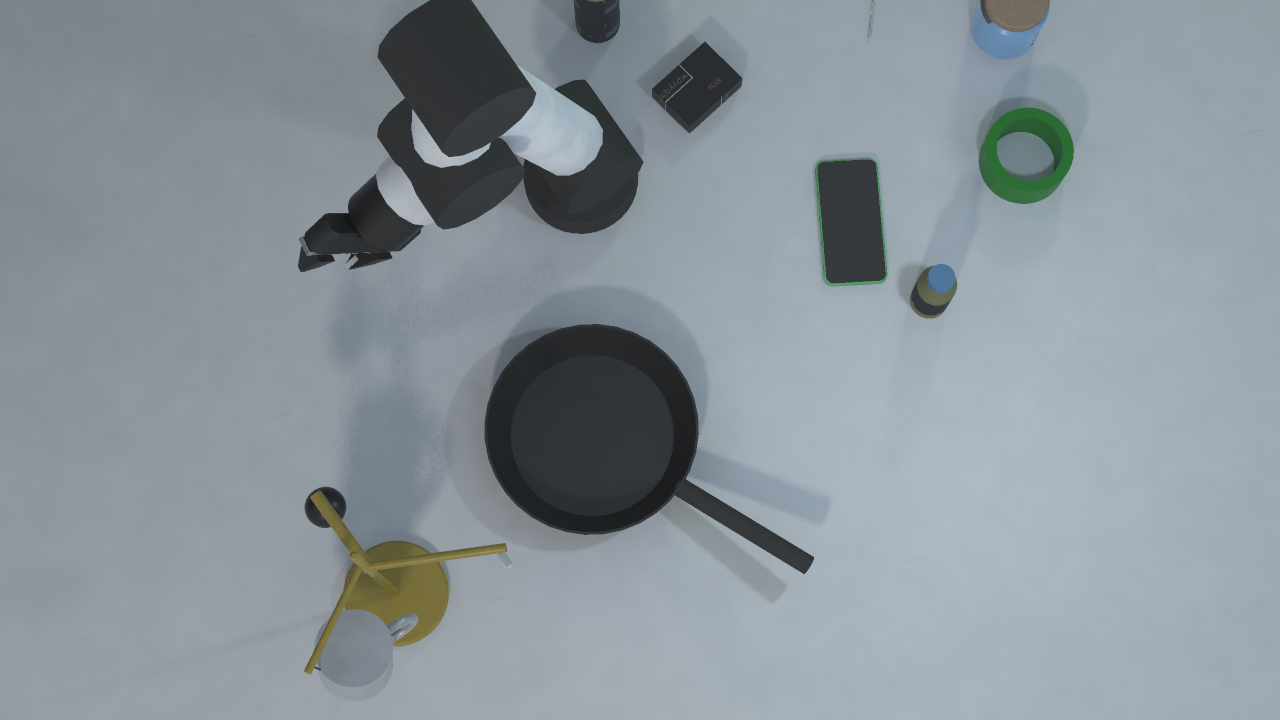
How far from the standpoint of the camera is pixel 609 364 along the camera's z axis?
90.39 inches

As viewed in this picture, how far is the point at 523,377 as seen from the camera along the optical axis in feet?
7.47

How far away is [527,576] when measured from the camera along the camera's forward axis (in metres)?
2.25

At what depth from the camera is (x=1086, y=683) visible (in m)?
2.22

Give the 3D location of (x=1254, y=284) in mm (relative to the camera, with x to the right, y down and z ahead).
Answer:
(712, -87, 2320)

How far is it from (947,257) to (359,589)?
30.46 inches

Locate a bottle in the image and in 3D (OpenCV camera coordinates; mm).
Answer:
(933,291), at (326, -76, 2227)

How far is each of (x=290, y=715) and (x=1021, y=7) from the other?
114.8 cm

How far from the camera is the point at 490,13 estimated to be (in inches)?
94.30

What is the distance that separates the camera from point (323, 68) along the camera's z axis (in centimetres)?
238.0

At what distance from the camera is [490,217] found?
2.34 m

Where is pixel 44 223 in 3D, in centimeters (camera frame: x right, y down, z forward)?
(-69.5, -15.9, 233.8)

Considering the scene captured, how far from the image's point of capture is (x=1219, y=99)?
93.31 inches

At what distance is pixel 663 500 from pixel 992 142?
56.3 centimetres

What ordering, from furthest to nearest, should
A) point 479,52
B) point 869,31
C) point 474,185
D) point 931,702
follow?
point 869,31 → point 931,702 → point 474,185 → point 479,52

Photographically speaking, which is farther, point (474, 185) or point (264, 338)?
point (264, 338)

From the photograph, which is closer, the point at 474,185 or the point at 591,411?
the point at 474,185

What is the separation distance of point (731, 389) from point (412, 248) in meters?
0.41

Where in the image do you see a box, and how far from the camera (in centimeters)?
[697, 87], 234.4 centimeters
